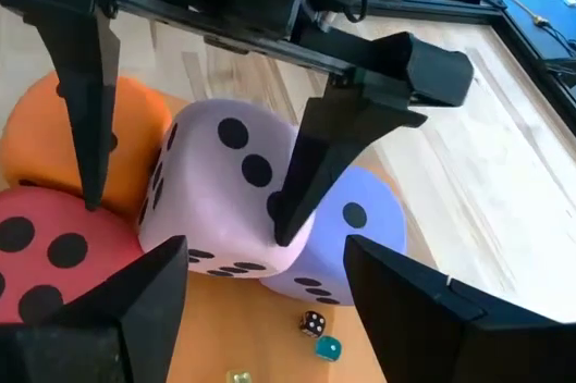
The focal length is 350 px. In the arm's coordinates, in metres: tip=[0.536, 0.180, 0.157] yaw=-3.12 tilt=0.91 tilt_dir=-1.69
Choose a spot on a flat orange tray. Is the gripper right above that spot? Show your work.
Flat orange tray: at (212, 319)
Where the gripper would land: (213, 325)
Gap right in the image ≈ -0.001 m
Gap up in the image ≈ 0.004 m
Image right, in the arm's axes = (cos(yaw), sin(yaw)) = (cos(-3.12), sin(-3.12)) = (-1.000, -0.022)
Image up, in the arm's axes = (-sin(yaw), cos(yaw)) = (0.022, -1.000)
Move = gap right * image right + gap up * image up = -0.001 * (-1.000, -0.022) + 0.004 * (0.022, -1.000) = (0.001, -0.004) m
Goal = tip + move = (0.536, 0.180) + (0.001, -0.004) = (0.537, 0.176) m
Length of the move = sqrt(0.001^2 + (-0.004)^2) = 0.004 m
Lined up (within 0.02 m)? 0.004 < 0.02, so yes
